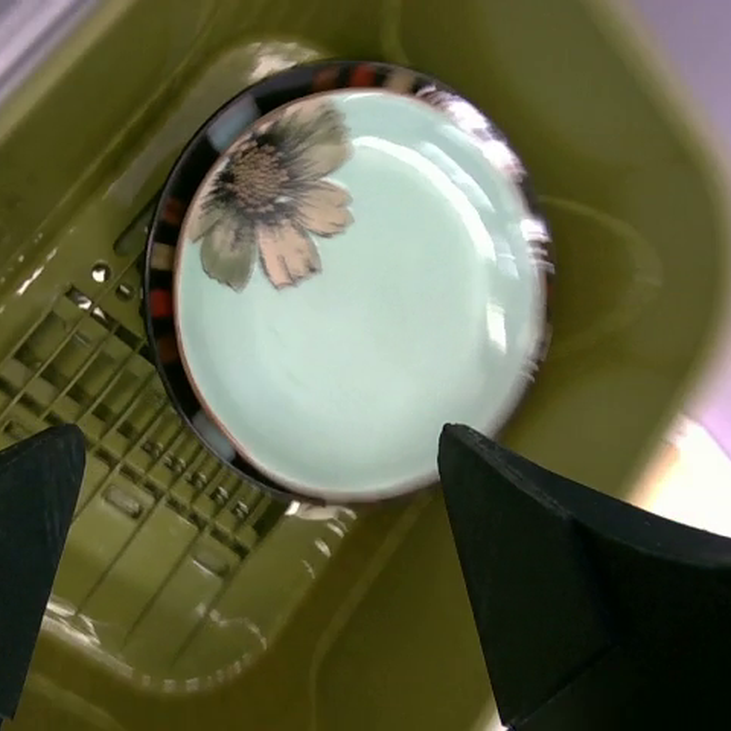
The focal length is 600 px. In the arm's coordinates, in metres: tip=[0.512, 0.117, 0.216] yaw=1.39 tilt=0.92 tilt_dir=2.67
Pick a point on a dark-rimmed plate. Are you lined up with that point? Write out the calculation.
Dark-rimmed plate: at (166, 259)
Spot straight below the gripper: (167, 402)
Error right in the picture ≈ -0.001 m
Error up in the picture ≈ 0.066 m
Picture right, in the arm's axes = (cos(yaw), sin(yaw)) = (cos(1.39), sin(1.39)) = (0.180, 0.984)
Picture up, in the arm's axes = (-sin(yaw), cos(yaw)) = (-0.984, 0.180)
Move = error right · picture right + error up · picture up = -0.001 · (0.180, 0.984) + 0.066 · (-0.984, 0.180) = (-0.065, 0.011) m
Target = tip + move = (0.512, 0.117) + (-0.065, 0.011) = (0.447, 0.128) m
Length of the move = √((-0.065)² + 0.011²) = 0.066 m
Lined up (within 0.02 m)? 0.066 ≥ 0.02, so no
